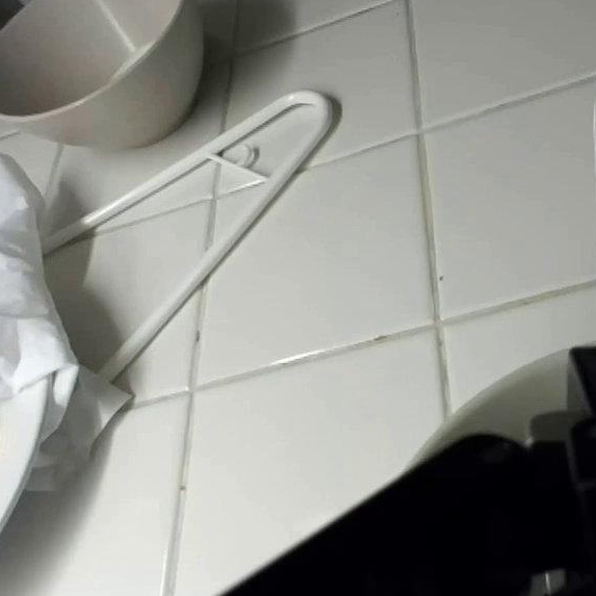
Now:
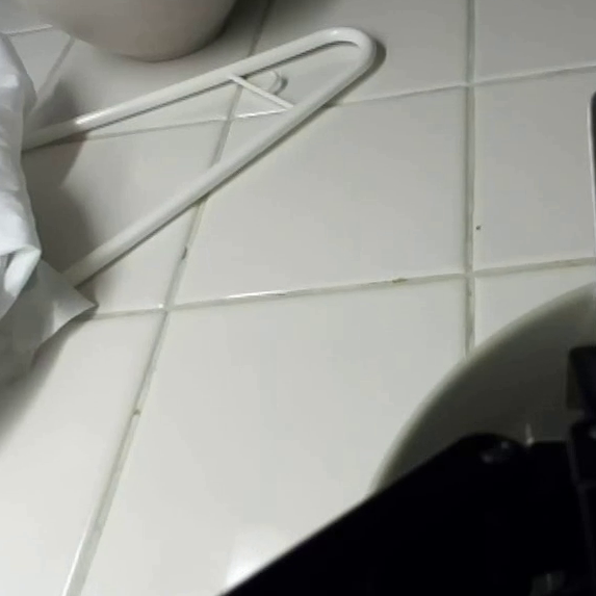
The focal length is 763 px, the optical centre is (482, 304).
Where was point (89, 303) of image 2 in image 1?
[127, 395]
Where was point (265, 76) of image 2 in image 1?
[238, 150]
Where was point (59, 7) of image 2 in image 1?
[49, 126]
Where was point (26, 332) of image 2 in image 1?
[80, 430]
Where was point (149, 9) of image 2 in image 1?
[125, 113]
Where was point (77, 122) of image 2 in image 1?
[85, 221]
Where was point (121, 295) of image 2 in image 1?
[152, 383]
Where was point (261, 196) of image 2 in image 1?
[253, 270]
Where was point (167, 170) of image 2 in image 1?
[170, 256]
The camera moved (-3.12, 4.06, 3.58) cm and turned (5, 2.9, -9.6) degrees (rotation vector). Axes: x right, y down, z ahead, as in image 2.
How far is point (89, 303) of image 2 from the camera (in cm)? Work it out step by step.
Match in image 1: (127, 395)
Lens distortion: small
Corrected for the turn = (127, 395) rotated by (-5, -2.9, 9.6) degrees = (58, 400)
Shift in y = 400 - 303 = 97 px
Pixels from centre = 400 - 304 = 96 px
Depth = (focal length * move down - pixels from centre * move ahead) / shift = (763 * 4.06 - 96 * 3.58) / 97 = (3097.78 - 343.68) / 97 = 2754.1 / 97 = 28.4 cm
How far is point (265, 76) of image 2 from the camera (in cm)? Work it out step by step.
Match in image 1: (238, 150)
Lens distortion: small
Corrected for the turn = (238, 150) rotated by (-5, -2.9, 9.6) degrees = (223, 174)
Shift in y = 174 - 76 = 98 px
Pixels from centre = 174 - 304 = -130 px
Depth = (focal length * move down - pixels from centre * move ahead) / shift = (763 * 4.06 - (-130) * 3.58) / 98 = (3097.78 - (-465.4)) / 98 = 3563.18 / 98 = 36.4 cm
